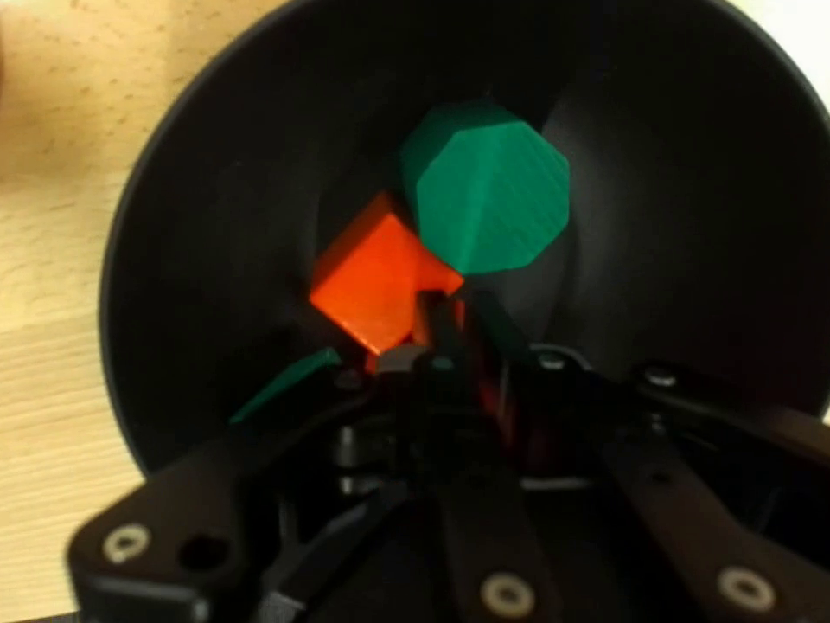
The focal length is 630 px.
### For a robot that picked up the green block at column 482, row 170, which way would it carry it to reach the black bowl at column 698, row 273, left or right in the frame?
right

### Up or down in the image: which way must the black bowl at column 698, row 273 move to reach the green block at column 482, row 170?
up

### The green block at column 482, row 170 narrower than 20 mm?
no

